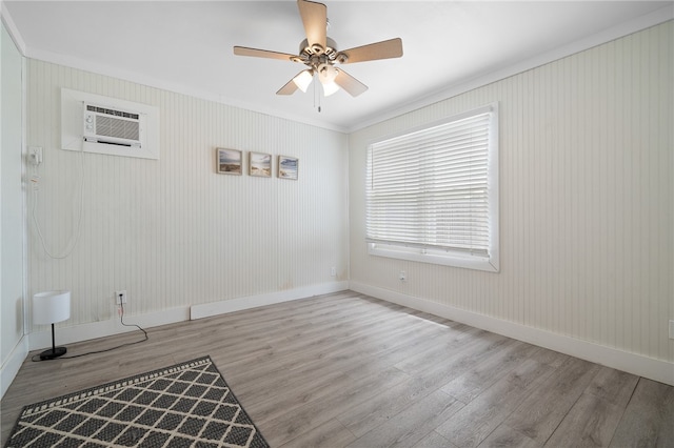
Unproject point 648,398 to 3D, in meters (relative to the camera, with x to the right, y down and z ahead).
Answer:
(2.04, 1.14, 1.88)

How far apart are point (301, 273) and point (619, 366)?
3.46 meters

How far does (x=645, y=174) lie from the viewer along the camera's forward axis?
215 centimetres

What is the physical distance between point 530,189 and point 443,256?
117 centimetres

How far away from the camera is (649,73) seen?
2.13m

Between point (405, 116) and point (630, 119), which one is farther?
point (405, 116)

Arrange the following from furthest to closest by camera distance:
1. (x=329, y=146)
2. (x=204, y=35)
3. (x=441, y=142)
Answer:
(x=329, y=146) → (x=441, y=142) → (x=204, y=35)

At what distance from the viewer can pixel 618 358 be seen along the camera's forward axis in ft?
7.38

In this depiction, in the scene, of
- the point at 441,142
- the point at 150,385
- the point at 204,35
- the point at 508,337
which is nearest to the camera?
the point at 150,385

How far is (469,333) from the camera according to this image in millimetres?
2955

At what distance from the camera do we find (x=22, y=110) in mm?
2459

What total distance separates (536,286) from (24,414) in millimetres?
3909

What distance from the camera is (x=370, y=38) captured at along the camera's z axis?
2430 mm

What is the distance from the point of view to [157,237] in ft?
10.4

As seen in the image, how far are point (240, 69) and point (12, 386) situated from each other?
3.15 meters

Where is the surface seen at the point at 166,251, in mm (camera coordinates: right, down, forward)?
(-1908, 313, 3219)

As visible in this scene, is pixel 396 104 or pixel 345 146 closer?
pixel 396 104

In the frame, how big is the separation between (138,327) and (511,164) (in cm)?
419

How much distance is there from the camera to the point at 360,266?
4668 mm

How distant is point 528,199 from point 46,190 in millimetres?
4490

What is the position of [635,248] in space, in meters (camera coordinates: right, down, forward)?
(2.28, 0.19, 2.19)

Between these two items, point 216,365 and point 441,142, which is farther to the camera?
point 441,142

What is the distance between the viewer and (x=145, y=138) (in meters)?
3.07
